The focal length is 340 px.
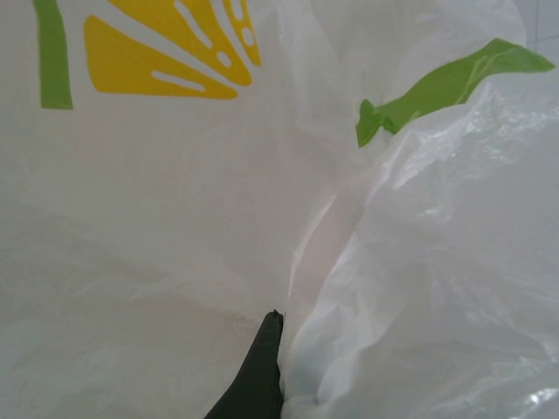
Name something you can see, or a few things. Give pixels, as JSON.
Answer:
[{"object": "crinkled plastic bag", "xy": [175, 218]}]

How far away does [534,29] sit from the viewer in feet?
2.008
